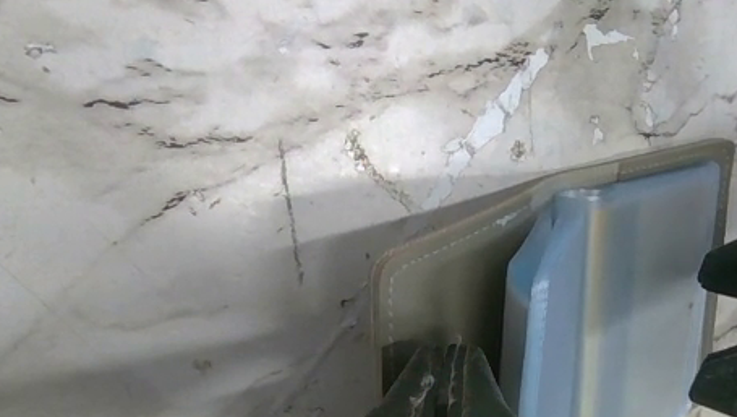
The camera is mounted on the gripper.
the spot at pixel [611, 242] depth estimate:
20 centimetres
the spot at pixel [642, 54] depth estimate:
20 centimetres
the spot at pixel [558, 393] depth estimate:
20 centimetres
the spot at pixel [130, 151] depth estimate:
14 centimetres
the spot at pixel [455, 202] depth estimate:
18 centimetres
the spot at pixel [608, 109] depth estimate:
20 centimetres
